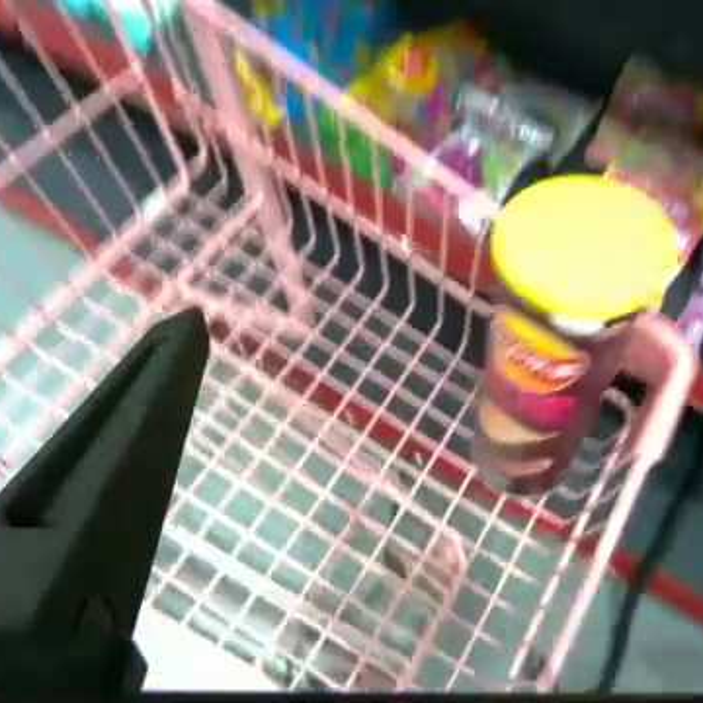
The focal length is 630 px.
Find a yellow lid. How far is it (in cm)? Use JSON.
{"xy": [582, 237], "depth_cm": 25.3}
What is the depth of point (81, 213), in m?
1.067
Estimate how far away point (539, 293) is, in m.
0.242
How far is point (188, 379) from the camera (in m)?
0.120
